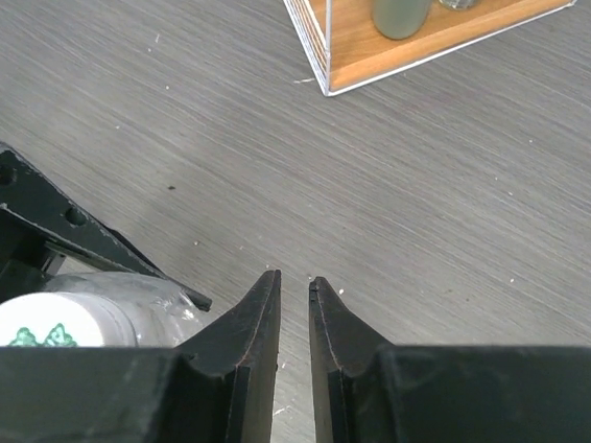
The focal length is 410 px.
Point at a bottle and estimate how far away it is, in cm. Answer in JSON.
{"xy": [401, 6], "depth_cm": 40.3}
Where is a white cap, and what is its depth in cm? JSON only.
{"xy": [44, 319], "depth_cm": 8.8}
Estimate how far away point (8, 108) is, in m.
0.48
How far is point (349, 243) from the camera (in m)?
0.43
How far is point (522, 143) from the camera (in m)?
0.44
